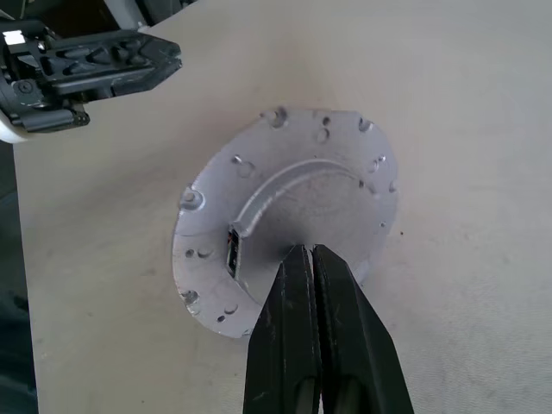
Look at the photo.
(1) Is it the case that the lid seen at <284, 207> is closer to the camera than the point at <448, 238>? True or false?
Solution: True.
